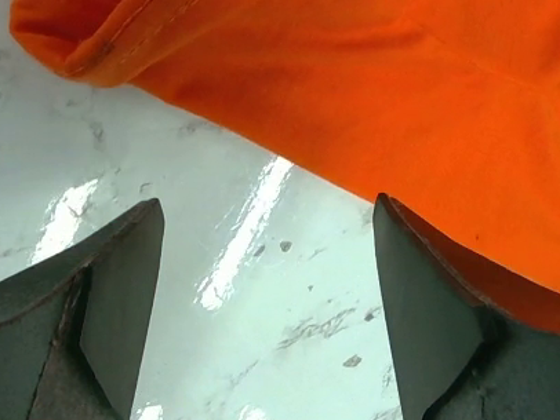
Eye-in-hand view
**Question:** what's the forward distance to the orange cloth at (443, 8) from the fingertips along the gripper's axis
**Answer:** 3.4 inches

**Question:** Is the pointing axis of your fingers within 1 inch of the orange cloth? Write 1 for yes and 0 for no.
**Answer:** 0

